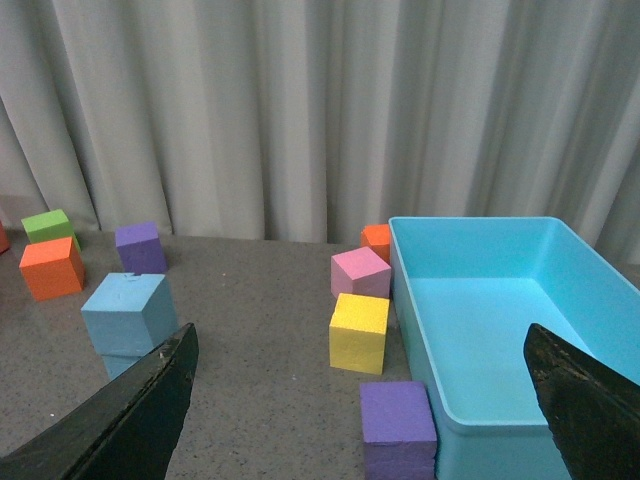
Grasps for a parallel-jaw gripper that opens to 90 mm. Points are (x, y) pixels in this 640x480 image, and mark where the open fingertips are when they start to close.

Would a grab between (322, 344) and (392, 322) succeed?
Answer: Yes

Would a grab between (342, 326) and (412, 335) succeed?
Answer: No

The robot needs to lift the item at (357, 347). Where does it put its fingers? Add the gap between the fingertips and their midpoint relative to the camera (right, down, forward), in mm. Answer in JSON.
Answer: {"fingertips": [[325, 327], [394, 338]], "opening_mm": 80, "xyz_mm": [44, 100, 455]}

